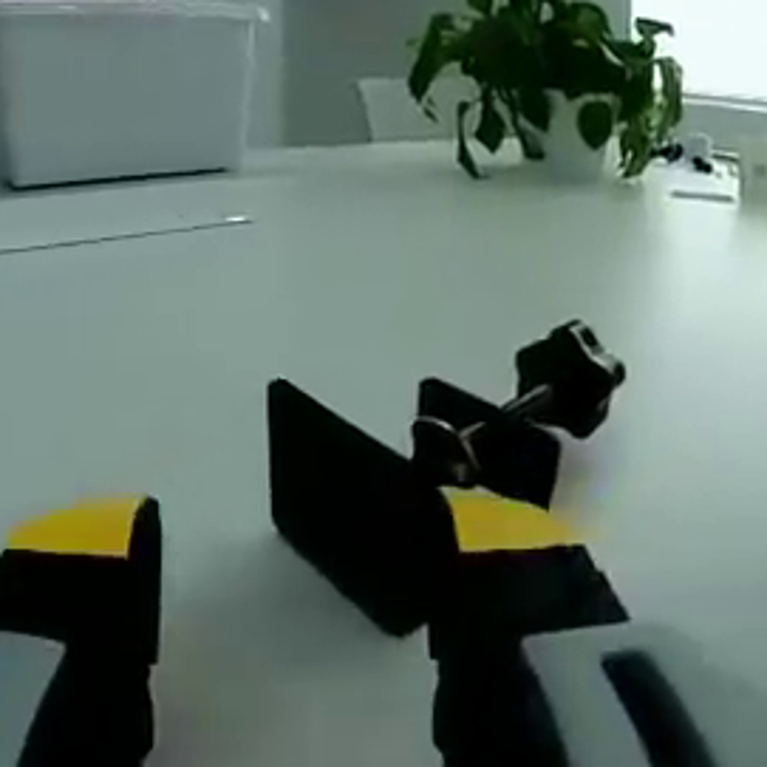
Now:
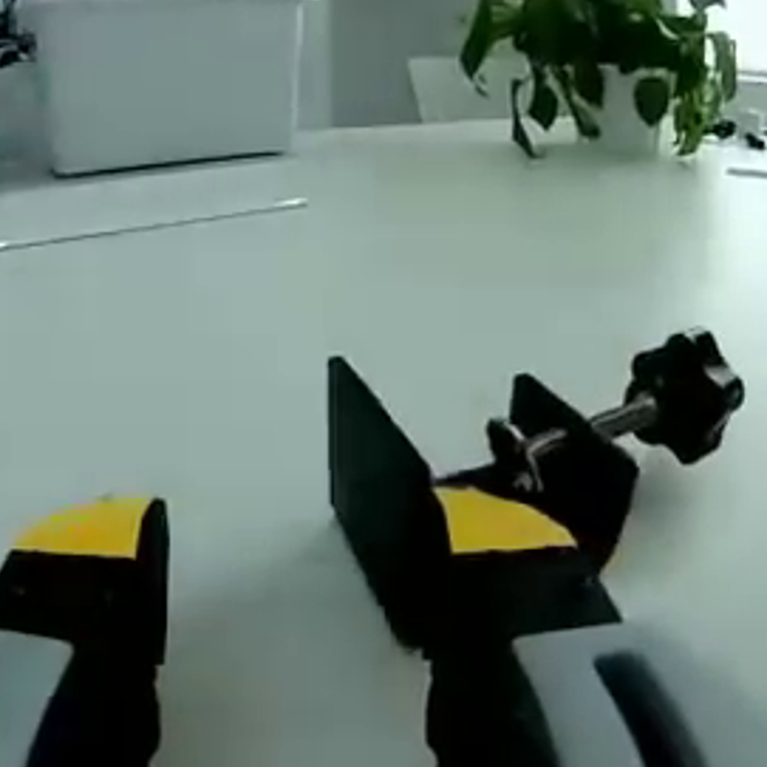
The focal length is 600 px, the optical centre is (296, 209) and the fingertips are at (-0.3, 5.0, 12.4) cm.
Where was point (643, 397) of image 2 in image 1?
[538, 386]
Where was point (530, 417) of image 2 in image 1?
[445, 413]
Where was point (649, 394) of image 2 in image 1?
[544, 383]
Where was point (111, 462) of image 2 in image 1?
[70, 465]
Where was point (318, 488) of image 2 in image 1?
[261, 501]
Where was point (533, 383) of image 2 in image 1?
[440, 384]
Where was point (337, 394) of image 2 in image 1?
[279, 414]
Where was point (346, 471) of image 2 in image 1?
[290, 484]
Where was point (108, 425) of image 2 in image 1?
[66, 430]
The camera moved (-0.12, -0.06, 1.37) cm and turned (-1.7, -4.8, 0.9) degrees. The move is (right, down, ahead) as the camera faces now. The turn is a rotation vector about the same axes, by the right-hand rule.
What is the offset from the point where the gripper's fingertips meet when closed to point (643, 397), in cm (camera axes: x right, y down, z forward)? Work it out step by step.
In image 1: (538, 386)
Lens distortion: too large to triangulate
Depth by eye: about 13.4 cm
Right of the camera: about 9.2 cm
Down from the camera: about 5.0 cm
Offset = (right, down, depth) - fingertips = (9.2, 5.0, 13.4) - (-0.3, 5.0, 12.4) = (9.5, 0.0, 1.0) cm
Would closing now pinch that exact spot? no
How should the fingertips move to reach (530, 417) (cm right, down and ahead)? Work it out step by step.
In image 1: (445, 413)
Lens distortion: too large to triangulate
Depth by eye: about 13.5 cm
Right of the camera: about 5.8 cm
Down from the camera: about 5.2 cm
Offset = (right, down, depth) - fingertips = (5.8, 5.2, 13.5) - (-0.3, 5.0, 12.4) = (6.1, 0.2, 1.1) cm
Would closing now pinch that exact spot? no
